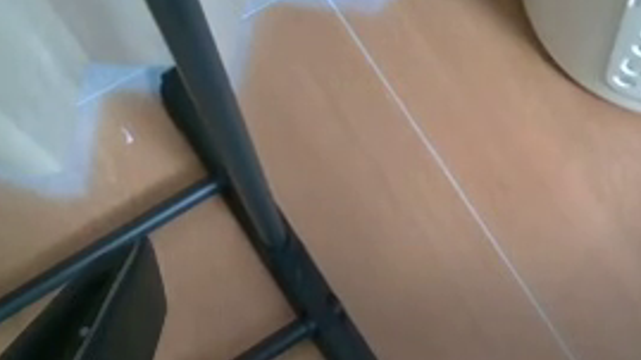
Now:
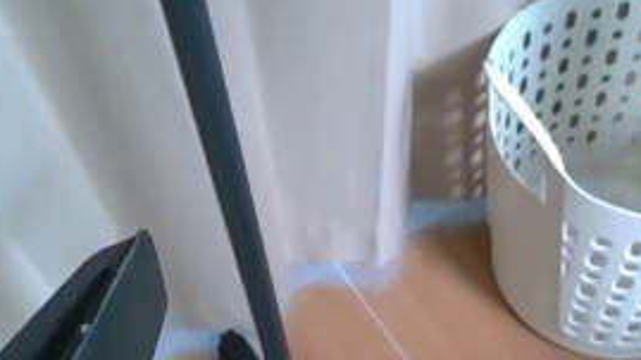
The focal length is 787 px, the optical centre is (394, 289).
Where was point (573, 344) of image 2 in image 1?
[618, 97]
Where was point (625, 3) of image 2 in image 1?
out of view
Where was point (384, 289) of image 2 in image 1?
[377, 13]
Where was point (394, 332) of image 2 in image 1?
[388, 72]
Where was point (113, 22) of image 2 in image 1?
out of view
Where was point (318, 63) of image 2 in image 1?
out of view
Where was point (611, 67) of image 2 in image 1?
out of view
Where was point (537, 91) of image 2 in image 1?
out of view
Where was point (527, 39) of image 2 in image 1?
out of view
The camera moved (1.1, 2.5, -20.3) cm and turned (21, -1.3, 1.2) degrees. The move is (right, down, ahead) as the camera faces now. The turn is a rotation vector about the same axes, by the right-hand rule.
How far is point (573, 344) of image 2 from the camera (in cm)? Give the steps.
Match in image 1: (618, 97)
Lens distortion: small
Corrected for the turn = (618, 97) rotated by (-21, 1.3, -1.2) degrees = (631, 385)
Shift in x = 631 - 573 = 58 px
Pixels from centre = 631 - 394 = 237 px
Depth = (focal length · move right - pixels from centre · move ahead) / shift = (787 · 1.1 - 237 · (-20.3)) / 58 = (865.7 - (-4811.1)) / 58 = 5676.8 / 58 = 97.9 cm
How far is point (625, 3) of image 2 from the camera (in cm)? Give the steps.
Match in image 1: out of view, so can't triangulate
Estimated depth ≈ 94.4 cm
